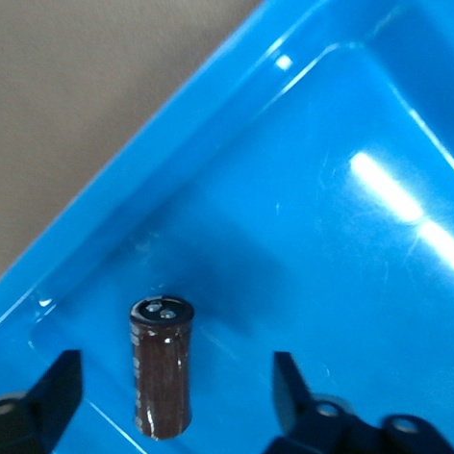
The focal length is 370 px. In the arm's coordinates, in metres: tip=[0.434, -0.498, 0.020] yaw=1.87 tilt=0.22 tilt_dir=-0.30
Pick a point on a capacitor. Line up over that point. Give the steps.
Capacitor: at (161, 367)
Going straight down, the gripper lands at: (176, 375)
Error right in the image ~ -0.007 m
Error up in the image ~ 0.004 m
Image right, in the arm's axes = (cos(yaw), sin(yaw)) = (cos(1.87), sin(1.87)) = (-0.295, 0.956)
Image up, in the arm's axes = (-sin(yaw), cos(yaw)) = (-0.956, -0.295)
Move = error right * image right + error up * image up = -0.007 * (-0.295, 0.956) + 0.004 * (-0.956, -0.295) = (-0.002, -0.008) m
New position = tip + move = (0.434, -0.498) + (-0.002, -0.008) = (0.432, -0.506) m
Length of the move = sqrt((-0.002)**2 + (-0.008)**2) = 0.008 m
Lined up to begin with (within 0.02 m)? 0.008 < 0.02, so yes
